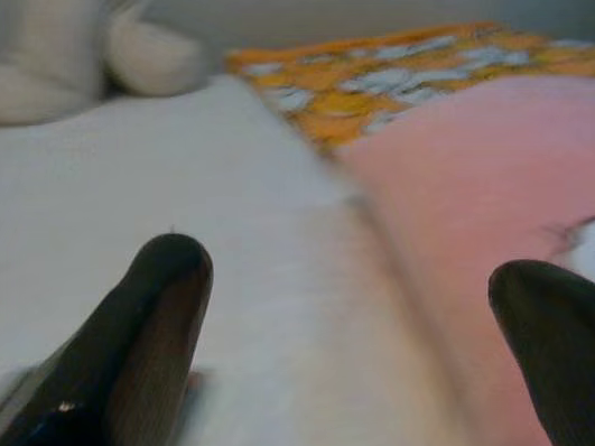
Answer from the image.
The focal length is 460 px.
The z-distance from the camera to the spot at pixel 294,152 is 64.9 cm.
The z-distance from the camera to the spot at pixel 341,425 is 26.5 cm.
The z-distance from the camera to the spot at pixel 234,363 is 31.4 cm.
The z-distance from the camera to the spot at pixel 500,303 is 10.0 cm.
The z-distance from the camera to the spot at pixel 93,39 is 94.7 cm.
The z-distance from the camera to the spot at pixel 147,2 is 99.4 cm.
